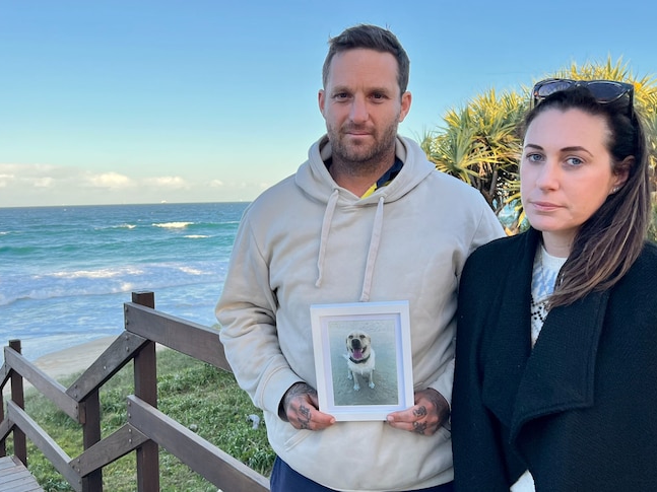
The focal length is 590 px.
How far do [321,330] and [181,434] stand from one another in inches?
50.3

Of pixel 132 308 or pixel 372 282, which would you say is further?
pixel 132 308

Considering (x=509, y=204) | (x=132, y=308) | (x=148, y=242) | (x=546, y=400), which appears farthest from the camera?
(x=148, y=242)

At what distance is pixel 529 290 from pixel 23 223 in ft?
203

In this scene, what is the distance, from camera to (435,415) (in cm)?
134

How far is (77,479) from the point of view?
10.8 feet

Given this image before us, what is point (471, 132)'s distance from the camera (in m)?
5.58

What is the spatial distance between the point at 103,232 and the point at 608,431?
4457 cm

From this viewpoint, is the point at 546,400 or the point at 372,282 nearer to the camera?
the point at 546,400

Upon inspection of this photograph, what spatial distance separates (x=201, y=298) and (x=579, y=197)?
1888 cm

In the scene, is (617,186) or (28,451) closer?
(617,186)

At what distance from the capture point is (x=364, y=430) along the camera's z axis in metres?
1.37

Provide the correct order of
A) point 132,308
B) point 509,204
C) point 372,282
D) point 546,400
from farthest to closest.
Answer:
point 509,204 > point 132,308 > point 372,282 > point 546,400

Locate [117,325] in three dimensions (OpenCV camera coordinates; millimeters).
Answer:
(-5950, 2231, 16440)

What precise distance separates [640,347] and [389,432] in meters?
0.59

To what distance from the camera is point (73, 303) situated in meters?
19.9

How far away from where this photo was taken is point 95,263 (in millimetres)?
29133

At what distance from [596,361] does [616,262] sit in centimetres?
19

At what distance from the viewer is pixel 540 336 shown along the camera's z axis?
3.78ft

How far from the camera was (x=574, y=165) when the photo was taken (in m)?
1.14

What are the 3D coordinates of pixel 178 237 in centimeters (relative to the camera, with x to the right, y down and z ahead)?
(-1026, -56, 3990)

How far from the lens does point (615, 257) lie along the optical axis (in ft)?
3.58

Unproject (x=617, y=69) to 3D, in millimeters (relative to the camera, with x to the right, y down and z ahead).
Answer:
(2875, -1756, 5862)
